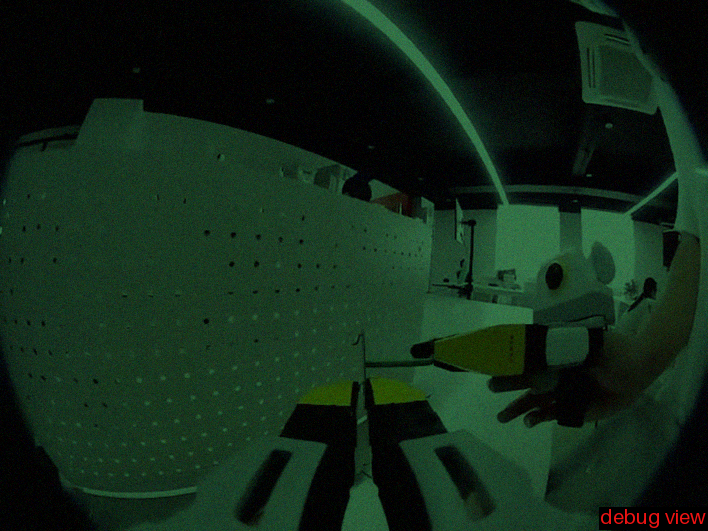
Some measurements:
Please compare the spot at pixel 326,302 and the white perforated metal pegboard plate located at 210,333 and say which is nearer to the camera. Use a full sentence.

The nearer to the camera, of the spot at pixel 326,302 and the white perforated metal pegboard plate located at 210,333, is the white perforated metal pegboard plate located at 210,333.

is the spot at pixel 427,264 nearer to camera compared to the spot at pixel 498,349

No.

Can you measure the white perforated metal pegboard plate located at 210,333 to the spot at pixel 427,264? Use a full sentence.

The estimated distance from the spot at pixel 427,264 to the white perforated metal pegboard plate located at 210,333 is 0.423 metres.

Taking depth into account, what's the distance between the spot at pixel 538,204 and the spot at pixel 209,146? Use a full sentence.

Measured in 3D, the distance from the spot at pixel 538,204 to the spot at pixel 209,146 is 6.262 metres.

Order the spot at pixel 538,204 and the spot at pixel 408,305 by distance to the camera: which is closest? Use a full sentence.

Measured from the camera, the closer of the spot at pixel 538,204 and the spot at pixel 408,305 is the spot at pixel 408,305.

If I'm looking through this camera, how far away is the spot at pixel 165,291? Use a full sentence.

From the viewpoint of this photo, the spot at pixel 165,291 is 0.143 metres away.

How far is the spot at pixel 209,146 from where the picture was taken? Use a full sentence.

The depth of the spot at pixel 209,146 is 1.969 metres.

